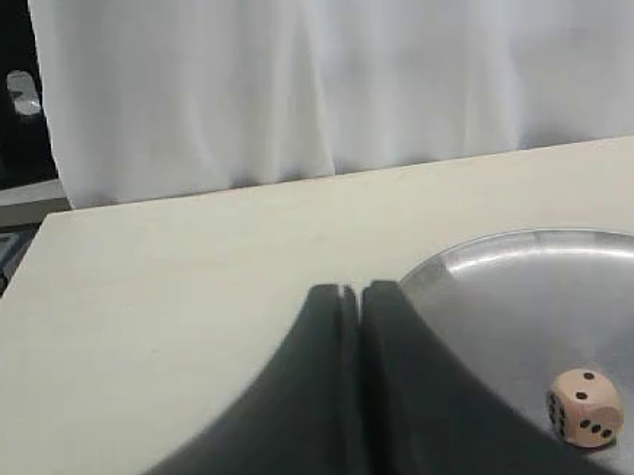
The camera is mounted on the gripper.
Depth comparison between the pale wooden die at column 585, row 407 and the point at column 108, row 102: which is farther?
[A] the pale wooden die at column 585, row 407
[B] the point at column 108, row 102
[B]
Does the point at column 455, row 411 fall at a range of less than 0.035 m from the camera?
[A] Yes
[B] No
[B]
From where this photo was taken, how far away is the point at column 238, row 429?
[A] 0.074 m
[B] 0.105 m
[A]
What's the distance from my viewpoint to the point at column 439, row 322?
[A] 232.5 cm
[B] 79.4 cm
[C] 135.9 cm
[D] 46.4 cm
[D]
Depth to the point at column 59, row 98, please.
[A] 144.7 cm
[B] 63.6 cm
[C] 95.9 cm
[B]
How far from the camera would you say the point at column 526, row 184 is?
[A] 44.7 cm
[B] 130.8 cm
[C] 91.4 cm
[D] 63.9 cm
[D]
